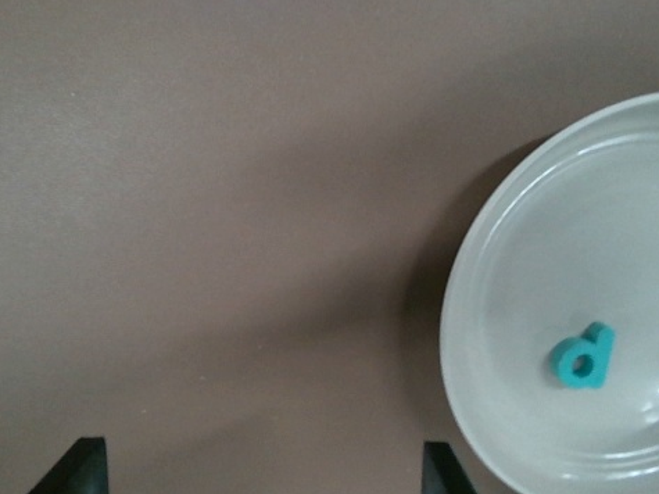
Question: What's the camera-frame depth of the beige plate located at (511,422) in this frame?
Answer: I'd say 26.2 centimeters.

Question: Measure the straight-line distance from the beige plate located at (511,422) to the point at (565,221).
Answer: They're about 10.0 centimeters apart.

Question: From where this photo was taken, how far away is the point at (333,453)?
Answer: It's 27.0 centimeters away.

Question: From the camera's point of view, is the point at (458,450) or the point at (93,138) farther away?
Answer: That's the point at (458,450).

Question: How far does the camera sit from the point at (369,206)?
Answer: Estimated at 24.7 centimeters.

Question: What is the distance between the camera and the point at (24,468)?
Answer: Its depth is about 25.9 centimeters.

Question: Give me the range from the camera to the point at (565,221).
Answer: It's 24.9 centimeters away.

